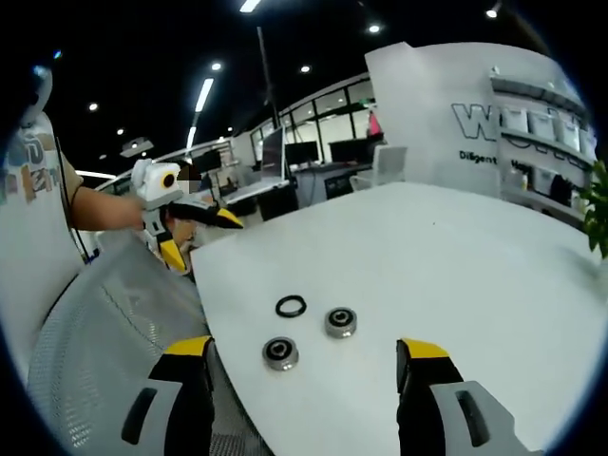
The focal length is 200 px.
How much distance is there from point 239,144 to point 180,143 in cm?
147.6

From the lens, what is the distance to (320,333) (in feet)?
0.800

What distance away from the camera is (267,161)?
35.85 inches

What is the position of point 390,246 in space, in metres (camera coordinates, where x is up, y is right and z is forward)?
(-0.010, 0.189, 0.422)

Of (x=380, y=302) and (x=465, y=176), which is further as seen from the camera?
(x=465, y=176)

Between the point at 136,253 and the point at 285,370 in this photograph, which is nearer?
the point at 285,370

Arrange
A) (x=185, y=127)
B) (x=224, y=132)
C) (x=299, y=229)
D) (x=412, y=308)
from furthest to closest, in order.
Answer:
(x=224, y=132) > (x=185, y=127) > (x=299, y=229) > (x=412, y=308)

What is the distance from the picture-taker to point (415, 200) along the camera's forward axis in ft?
2.344

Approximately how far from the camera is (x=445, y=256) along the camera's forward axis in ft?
1.140

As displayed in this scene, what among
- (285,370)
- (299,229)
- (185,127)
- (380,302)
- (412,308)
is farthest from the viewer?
(185,127)

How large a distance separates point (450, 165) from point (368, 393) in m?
1.266

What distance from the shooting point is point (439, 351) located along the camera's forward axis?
0.076m

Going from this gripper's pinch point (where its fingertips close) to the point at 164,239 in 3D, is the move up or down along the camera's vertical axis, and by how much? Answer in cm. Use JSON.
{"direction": "up", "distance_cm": 6.5}

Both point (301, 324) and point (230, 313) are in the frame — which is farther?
point (230, 313)

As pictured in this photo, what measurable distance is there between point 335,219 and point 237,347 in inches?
19.13

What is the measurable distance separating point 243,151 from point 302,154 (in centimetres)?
246.2

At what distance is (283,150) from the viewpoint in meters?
0.725

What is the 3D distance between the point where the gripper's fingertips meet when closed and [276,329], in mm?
155

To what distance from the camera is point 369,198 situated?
2.712 ft

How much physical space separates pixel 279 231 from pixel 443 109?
222.1cm

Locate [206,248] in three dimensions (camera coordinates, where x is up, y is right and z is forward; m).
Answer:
(-0.020, -0.309, 0.571)

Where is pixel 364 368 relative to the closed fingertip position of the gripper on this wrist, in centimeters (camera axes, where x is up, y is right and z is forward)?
(-7.8, 6.1, 6.0)

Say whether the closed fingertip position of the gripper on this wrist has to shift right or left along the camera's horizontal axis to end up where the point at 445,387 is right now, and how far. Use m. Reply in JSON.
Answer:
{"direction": "right", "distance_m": 0.051}

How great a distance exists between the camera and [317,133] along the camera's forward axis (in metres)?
3.458

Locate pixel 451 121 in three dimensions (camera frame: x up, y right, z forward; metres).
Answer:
(1.288, 1.548, 1.423)

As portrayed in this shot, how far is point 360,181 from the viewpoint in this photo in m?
1.743

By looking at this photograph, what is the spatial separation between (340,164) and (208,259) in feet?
7.437
